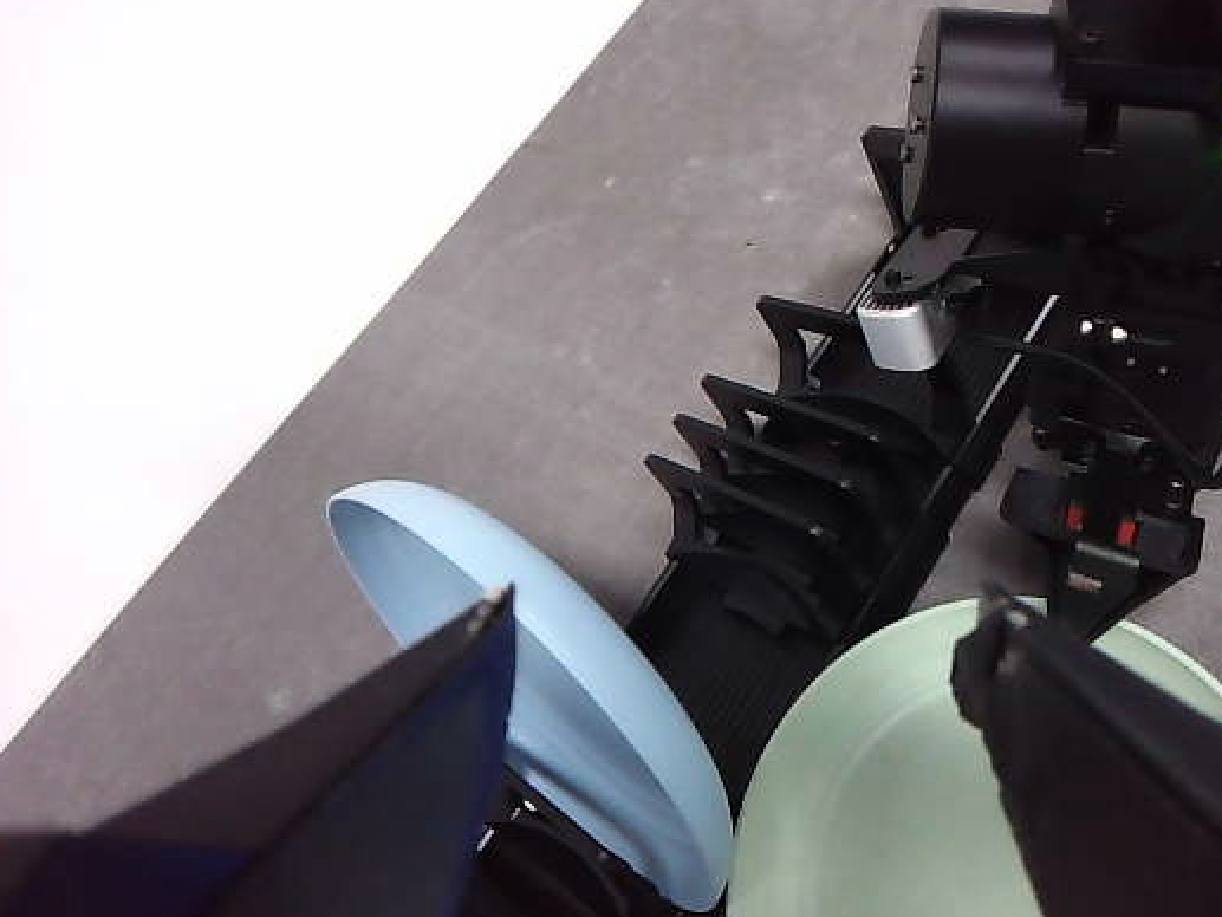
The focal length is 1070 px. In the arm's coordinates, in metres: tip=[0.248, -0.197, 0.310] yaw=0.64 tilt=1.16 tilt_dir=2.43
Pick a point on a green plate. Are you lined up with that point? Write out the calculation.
Green plate: pixel (878, 863)
Spot straight below the gripper: below the picture
Gap right in the picture ~ -0.094 m
Gap up in the picture ~ 0.083 m
Picture right, in the arm's axes = (cos(yaw), sin(yaw)) = (cos(0.64), sin(0.64)) = (0.802, 0.597)
Picture up, in the arm's axes = (-sin(yaw), cos(yaw)) = (-0.597, 0.802)
Move = gap right * picture right + gap up * picture up = -0.094 * (0.802, 0.597) + 0.083 * (-0.597, 0.802) = (-0.125, 0.010) m
Goal = tip + move = (0.248, -0.197) + (-0.125, 0.010) = (0.123, -0.187) m
Distance to move = sqrt((-0.125)**2 + 0.010**2) = 0.125 m
Lined up (within 0.02 m)? 0.125 >= 0.02, so no
